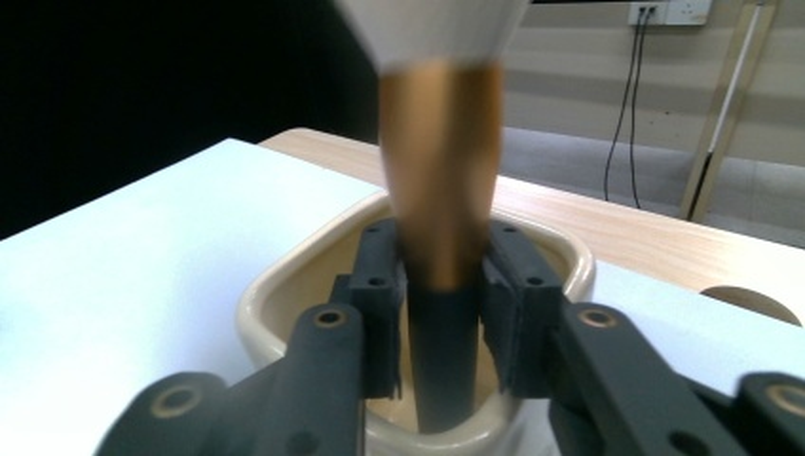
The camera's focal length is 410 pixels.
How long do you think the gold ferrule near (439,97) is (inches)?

I'd guess 1.8 inches.

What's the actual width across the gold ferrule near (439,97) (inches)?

roughly 0.9 inches

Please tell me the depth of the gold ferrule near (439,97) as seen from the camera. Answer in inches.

Looks like 2.8 inches.

